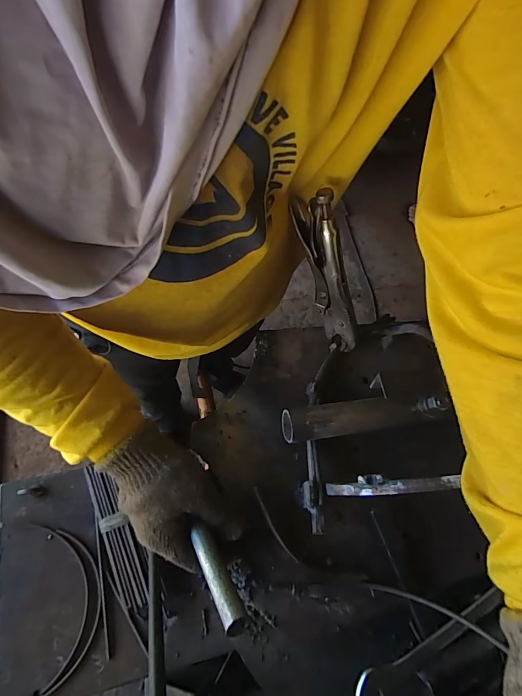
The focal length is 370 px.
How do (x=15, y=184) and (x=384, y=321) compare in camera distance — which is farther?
(x=384, y=321)

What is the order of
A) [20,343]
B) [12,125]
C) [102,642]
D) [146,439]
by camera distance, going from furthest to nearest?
1. [102,642]
2. [146,439]
3. [20,343]
4. [12,125]

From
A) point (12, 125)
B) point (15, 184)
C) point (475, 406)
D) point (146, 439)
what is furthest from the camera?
point (146, 439)

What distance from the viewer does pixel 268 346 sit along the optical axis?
0.41 m

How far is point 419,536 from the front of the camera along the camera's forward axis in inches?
14.59

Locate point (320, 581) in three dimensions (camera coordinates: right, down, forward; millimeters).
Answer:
(56, 221, 342)

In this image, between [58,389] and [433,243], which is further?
[58,389]

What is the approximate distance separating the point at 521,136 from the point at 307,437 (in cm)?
26.4

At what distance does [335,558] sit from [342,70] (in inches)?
14.84

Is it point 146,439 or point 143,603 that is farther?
point 143,603

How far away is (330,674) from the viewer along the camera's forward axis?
340mm

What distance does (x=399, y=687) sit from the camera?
32.6 cm

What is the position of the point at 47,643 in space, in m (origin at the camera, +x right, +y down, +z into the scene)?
(-0.312, 0.432, 0.520)

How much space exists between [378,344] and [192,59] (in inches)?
14.25

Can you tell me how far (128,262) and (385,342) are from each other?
0.999 feet

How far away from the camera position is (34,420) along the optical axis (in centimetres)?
29.5

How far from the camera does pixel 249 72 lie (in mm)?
159

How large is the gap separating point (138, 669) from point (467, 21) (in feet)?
2.55

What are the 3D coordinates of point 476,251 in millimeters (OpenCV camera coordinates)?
(122, -54, 213)

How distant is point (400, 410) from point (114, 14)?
1.174 ft

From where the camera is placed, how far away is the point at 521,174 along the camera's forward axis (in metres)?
0.18

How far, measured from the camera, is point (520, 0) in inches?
5.78

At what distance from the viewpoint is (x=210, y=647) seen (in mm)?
564
